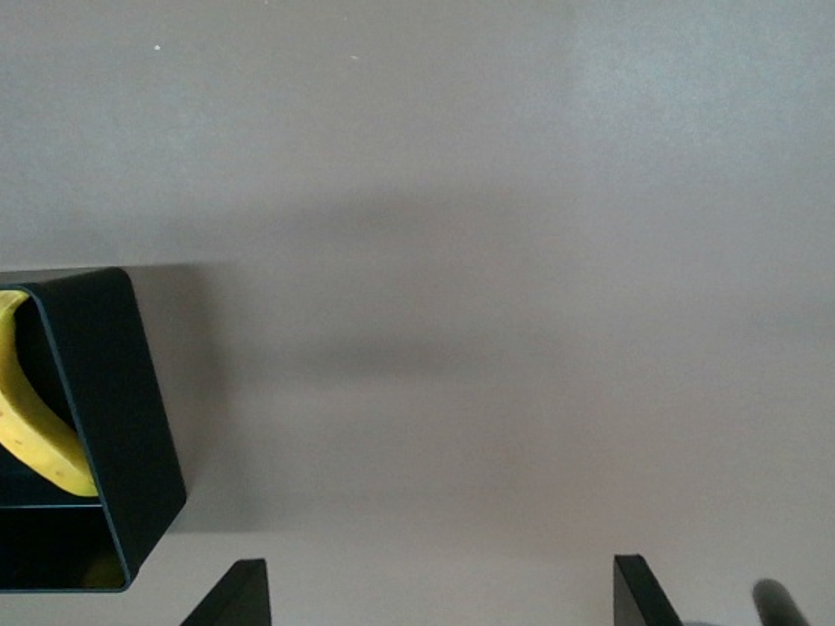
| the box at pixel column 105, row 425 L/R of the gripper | left |
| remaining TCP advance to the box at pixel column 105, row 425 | 26.2 centimeters |
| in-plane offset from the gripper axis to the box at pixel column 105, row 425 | left by 26.1 centimeters, down by 2.3 centimeters |
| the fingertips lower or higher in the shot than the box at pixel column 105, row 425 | lower |
